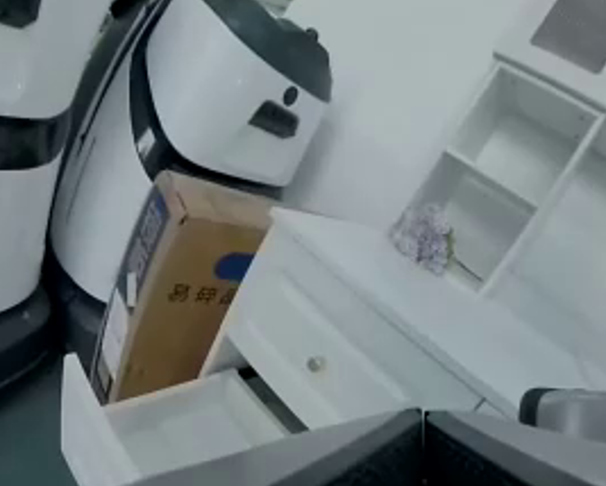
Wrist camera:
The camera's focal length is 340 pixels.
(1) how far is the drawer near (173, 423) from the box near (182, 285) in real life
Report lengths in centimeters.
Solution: 24.7 centimeters
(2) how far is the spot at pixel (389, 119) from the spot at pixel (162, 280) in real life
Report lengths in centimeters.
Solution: 84.6 centimeters
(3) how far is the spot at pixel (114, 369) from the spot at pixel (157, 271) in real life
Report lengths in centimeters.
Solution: 28.6 centimeters
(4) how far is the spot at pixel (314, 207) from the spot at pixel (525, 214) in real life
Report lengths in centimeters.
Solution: 71.5 centimeters
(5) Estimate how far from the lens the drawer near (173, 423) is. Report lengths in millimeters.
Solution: 592 millimeters
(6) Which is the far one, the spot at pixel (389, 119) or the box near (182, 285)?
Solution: the spot at pixel (389, 119)
